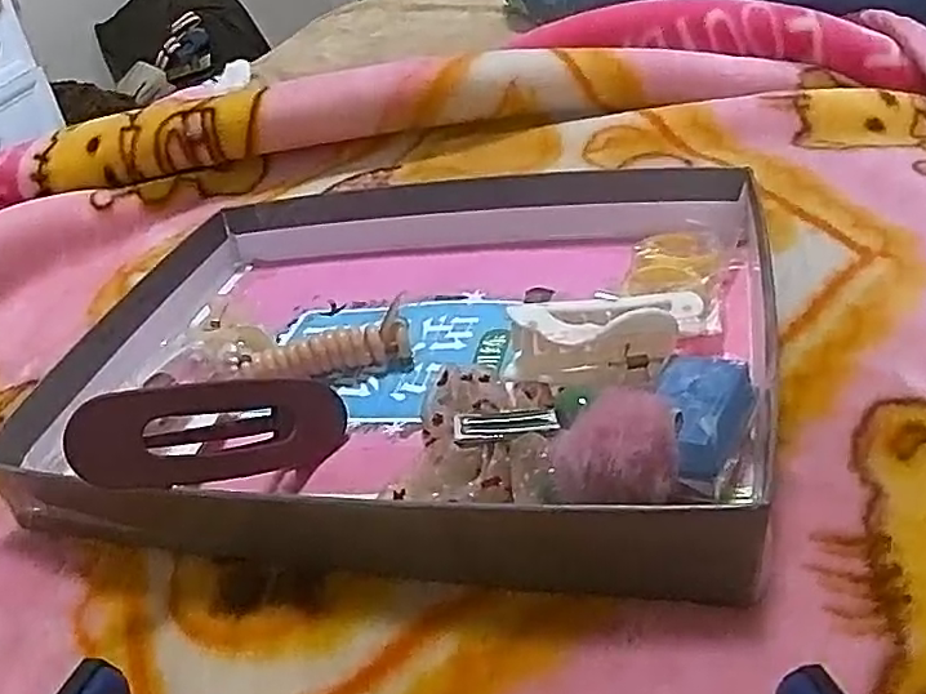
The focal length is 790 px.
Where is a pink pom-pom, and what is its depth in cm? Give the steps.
Location: (620, 444)
Opposite edges: (550, 445), (676, 445)
Size in the image = 676 - 550 = 126 px
Real size ≈ 3.5 cm
Distance from the camera = focal length * real size / size in the image = 790 * 3.5 / 126 = 21.9 cm
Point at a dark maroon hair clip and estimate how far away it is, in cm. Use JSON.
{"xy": [201, 437], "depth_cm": 26.0}
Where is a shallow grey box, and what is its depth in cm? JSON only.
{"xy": [408, 543], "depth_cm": 23.2}
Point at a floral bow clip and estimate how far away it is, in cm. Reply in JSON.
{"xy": [498, 431], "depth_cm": 25.1}
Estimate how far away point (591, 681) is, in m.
0.207
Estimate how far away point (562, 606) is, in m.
0.228
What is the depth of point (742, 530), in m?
0.194
